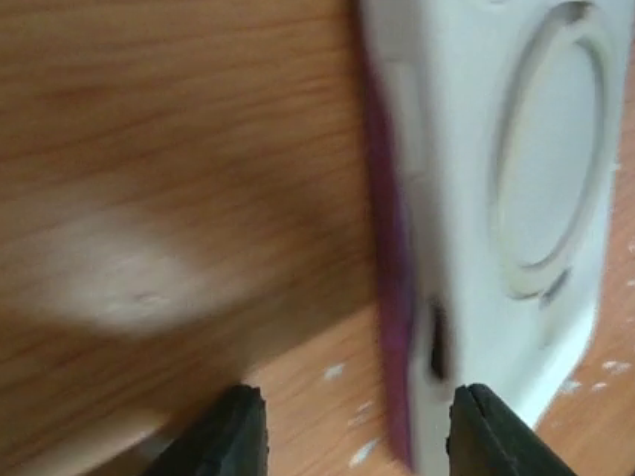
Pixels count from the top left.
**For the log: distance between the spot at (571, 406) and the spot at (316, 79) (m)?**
The spot at (571, 406) and the spot at (316, 79) sit about 0.177 metres from each other.

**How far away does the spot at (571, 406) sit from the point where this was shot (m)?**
The spot at (571, 406) has a depth from the camera of 0.210 metres.

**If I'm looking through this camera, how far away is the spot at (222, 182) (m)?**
The estimated depth of the spot at (222, 182) from the camera is 0.081 metres.

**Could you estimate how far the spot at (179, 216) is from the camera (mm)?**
The spot at (179, 216) has a depth from the camera of 79 millimetres.

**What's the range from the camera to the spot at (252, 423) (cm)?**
The spot at (252, 423) lies at roughly 8.4 centimetres from the camera.

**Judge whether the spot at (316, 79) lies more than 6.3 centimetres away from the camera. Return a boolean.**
True

